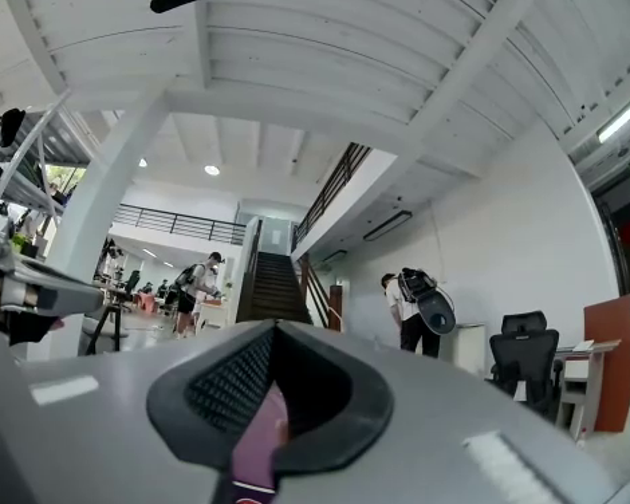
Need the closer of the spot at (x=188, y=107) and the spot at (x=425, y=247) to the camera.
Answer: the spot at (x=188, y=107)
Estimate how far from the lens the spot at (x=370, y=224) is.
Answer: 3.81 metres
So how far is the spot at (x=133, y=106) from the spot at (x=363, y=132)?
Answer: 1.95 metres
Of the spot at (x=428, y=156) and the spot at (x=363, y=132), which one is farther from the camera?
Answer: the spot at (x=428, y=156)
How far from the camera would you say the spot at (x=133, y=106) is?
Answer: 0.90 metres
